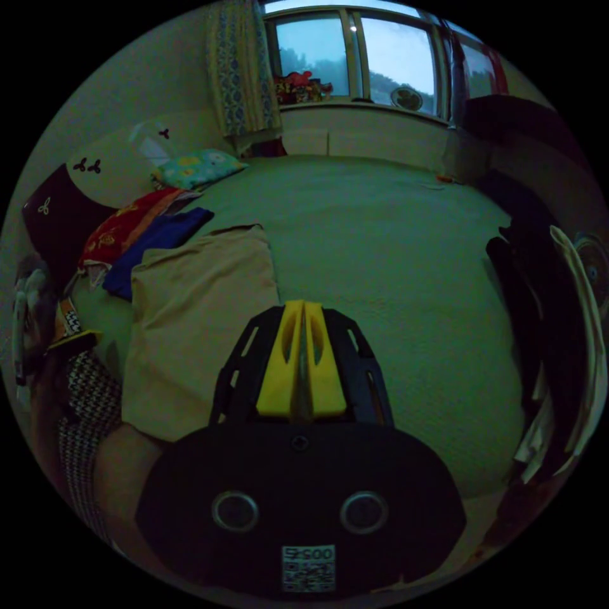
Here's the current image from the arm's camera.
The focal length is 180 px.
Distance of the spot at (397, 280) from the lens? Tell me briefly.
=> The spot at (397, 280) sits 12.0 inches from the camera.
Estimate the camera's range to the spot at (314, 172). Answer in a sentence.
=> From the look of it, the spot at (314, 172) is 34.1 inches from the camera.
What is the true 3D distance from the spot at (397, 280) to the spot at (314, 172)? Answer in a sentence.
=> A straight line from the spot at (397, 280) to the spot at (314, 172) would be 37.2 inches long.
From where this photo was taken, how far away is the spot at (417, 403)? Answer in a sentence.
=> Along the camera's viewing axis, the spot at (417, 403) is 7.2 inches out.
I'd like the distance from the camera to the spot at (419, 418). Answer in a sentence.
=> The spot at (419, 418) appears at a camera distance of 6.7 inches.
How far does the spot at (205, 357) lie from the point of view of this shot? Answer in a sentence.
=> Relative to the camera, the spot at (205, 357) sits at a depth of 9.0 inches.
